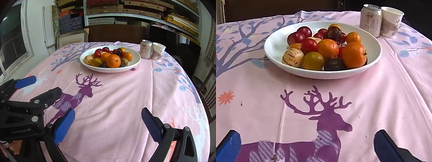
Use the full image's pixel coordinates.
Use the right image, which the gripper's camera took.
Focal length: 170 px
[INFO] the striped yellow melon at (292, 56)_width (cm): 3.4
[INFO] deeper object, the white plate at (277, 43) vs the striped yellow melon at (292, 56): white plate
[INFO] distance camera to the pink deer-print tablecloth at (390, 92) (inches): 10.5
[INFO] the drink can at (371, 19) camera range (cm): 40.7
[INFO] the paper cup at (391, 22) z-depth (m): 0.404
